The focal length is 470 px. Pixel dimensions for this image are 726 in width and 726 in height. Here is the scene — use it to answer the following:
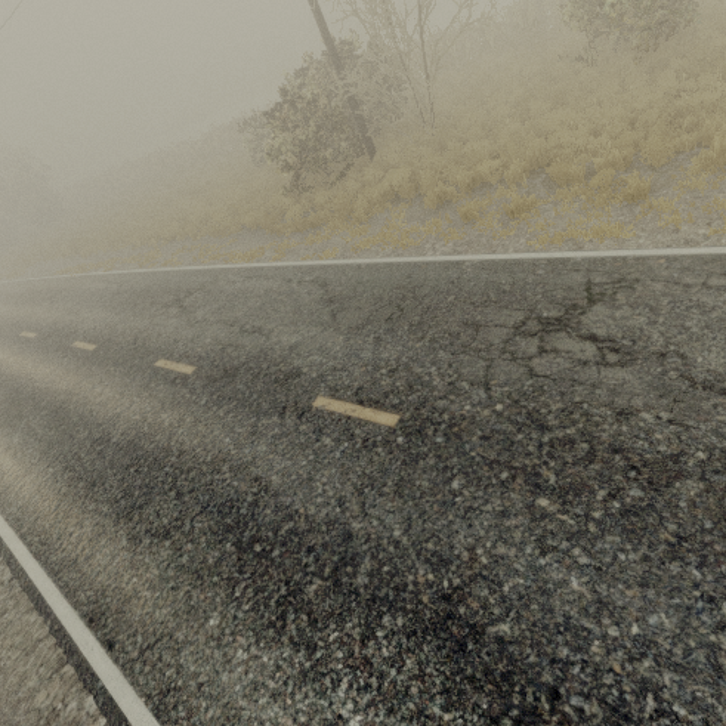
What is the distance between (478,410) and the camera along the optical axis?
17.7ft

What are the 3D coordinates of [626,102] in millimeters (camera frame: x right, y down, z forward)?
(5790, -5725, 9627)

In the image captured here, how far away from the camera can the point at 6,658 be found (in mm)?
6376

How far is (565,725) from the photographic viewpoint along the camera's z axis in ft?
10.6

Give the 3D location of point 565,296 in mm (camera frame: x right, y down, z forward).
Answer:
(2750, -915, 6181)

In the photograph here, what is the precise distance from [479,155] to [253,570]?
9864 millimetres

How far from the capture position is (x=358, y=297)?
8.61 metres

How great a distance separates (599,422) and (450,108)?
14.7 meters

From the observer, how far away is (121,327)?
1289cm

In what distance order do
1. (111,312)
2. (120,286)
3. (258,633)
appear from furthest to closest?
(120,286) → (111,312) → (258,633)

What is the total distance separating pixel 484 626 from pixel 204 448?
15.7 ft

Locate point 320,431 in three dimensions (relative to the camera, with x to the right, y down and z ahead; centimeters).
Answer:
(-54, 86, 635)

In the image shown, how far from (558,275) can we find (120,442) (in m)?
7.65

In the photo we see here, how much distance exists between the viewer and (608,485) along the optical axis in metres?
4.11

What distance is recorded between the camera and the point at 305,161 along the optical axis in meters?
15.4

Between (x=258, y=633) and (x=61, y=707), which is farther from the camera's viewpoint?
(x=61, y=707)

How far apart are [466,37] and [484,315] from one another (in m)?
20.8

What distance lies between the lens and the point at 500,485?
4598 millimetres

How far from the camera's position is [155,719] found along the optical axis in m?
4.70

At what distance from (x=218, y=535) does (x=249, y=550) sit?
0.59m

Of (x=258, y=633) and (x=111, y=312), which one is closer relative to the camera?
(x=258, y=633)

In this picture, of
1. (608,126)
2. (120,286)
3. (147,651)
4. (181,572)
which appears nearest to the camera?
(147,651)

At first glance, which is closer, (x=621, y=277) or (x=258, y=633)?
(x=258, y=633)
